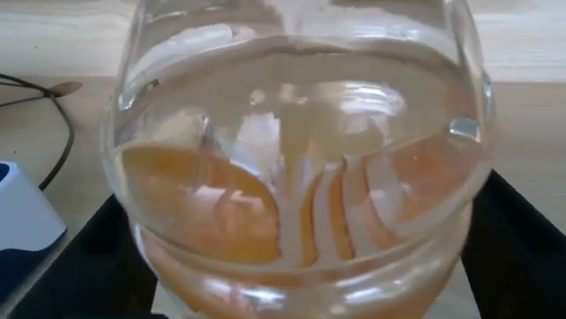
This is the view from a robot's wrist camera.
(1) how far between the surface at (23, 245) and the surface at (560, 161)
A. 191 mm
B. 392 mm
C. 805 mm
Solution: B.
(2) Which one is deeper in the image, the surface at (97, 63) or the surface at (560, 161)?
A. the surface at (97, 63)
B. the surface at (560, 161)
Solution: A.
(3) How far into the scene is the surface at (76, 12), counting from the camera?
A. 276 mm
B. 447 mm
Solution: B.
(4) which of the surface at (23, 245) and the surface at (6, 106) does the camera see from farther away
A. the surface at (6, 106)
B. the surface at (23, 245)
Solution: A.
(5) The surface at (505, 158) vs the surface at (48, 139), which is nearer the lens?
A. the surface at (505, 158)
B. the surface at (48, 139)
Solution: A.
